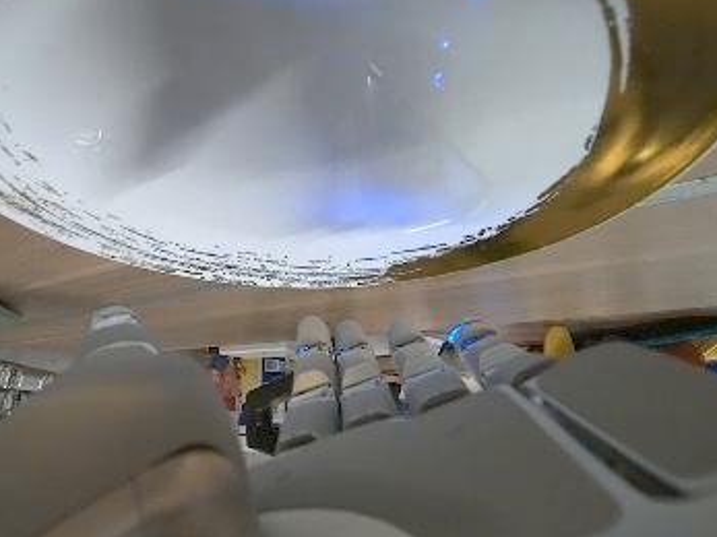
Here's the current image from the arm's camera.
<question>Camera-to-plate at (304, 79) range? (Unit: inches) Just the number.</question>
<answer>5.5</answer>
